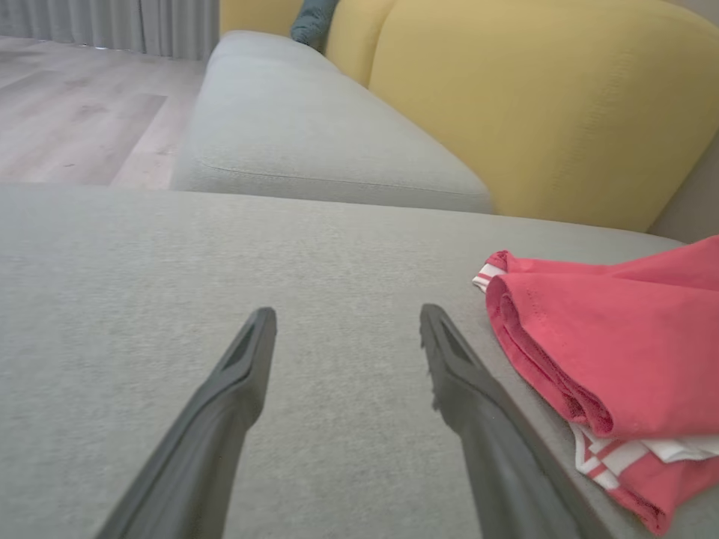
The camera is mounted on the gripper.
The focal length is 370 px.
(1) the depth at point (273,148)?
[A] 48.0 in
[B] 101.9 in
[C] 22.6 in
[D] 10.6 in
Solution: C
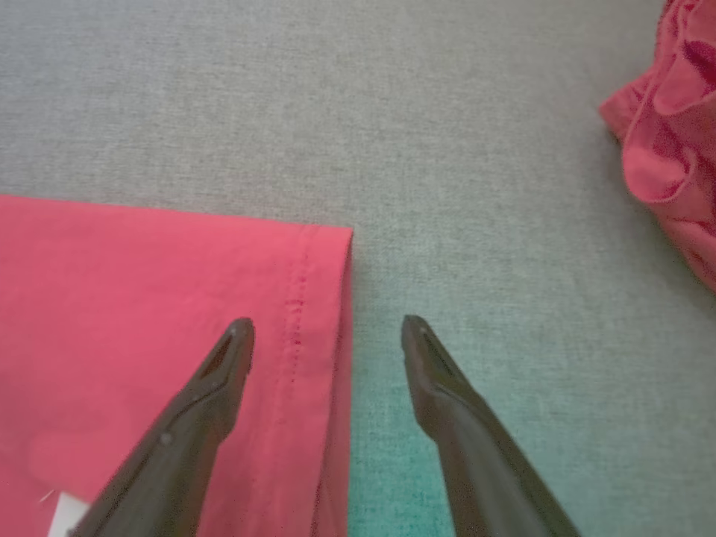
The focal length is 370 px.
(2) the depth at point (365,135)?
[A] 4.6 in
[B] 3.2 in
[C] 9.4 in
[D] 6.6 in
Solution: D
